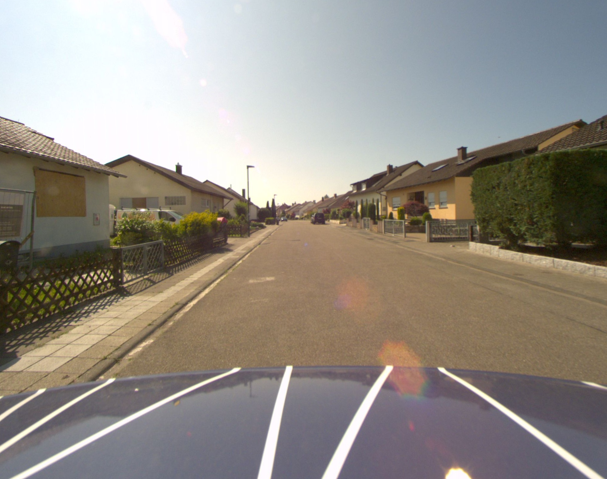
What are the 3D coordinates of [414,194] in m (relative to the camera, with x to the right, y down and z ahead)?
(10.89, -4.48, 29.51)

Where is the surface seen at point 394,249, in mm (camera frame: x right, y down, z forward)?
(4022, 412, 13588)

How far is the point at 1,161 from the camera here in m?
8.05

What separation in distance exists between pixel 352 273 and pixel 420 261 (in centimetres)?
322

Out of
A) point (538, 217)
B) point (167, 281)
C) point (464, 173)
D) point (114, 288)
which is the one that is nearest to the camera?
point (114, 288)

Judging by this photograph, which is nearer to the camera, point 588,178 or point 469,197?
point 588,178

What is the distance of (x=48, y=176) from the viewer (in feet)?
31.8

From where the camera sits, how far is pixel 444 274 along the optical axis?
8.05 metres

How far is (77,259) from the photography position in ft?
33.4

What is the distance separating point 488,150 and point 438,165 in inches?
229

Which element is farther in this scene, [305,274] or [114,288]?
[305,274]

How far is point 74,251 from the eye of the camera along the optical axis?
11.0m

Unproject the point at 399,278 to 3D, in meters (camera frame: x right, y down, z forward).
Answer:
(2.33, 0.95, 7.51)

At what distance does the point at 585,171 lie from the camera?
7.64m

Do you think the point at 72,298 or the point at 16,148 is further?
the point at 16,148

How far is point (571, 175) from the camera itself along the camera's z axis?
301 inches

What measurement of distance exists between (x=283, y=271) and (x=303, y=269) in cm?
65

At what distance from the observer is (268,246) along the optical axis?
1574 centimetres

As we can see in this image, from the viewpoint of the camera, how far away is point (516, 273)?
8051 mm

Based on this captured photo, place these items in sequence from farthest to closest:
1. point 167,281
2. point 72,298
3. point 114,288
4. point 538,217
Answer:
point 538,217 → point 167,281 → point 114,288 → point 72,298

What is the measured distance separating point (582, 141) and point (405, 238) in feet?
28.6

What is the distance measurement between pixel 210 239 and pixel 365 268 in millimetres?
7114

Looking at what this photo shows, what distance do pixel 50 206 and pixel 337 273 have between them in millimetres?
10082
